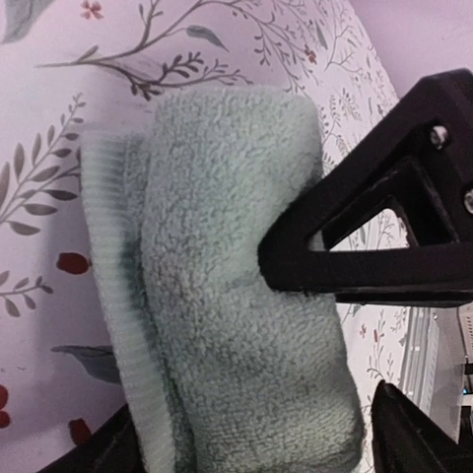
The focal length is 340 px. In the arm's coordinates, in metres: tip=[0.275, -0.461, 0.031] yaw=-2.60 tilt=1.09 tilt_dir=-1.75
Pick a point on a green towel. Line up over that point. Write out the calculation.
Green towel: at (238, 384)
Spot straight below the gripper: (269, 401)
Offset right in the image: about -0.019 m
Offset up in the image: about 0.009 m
Image right, in the arm's axes = (cos(yaw), sin(yaw)) = (cos(-2.60), sin(-2.60)) = (-0.857, -0.516)
Image up, in the arm's axes = (-sin(yaw), cos(yaw)) = (0.516, -0.857)
Move = offset right * image right + offset up * image up = -0.019 * (-0.857, -0.516) + 0.009 * (0.516, -0.857) = (0.021, 0.002) m
Target = tip + move = (0.275, -0.461) + (0.021, 0.002) = (0.296, -0.459) m
Distance to move = sqrt(0.021^2 + 0.002^2) = 0.021 m
Already lined up (within 0.02 m)? 0.021 >= 0.02, so no
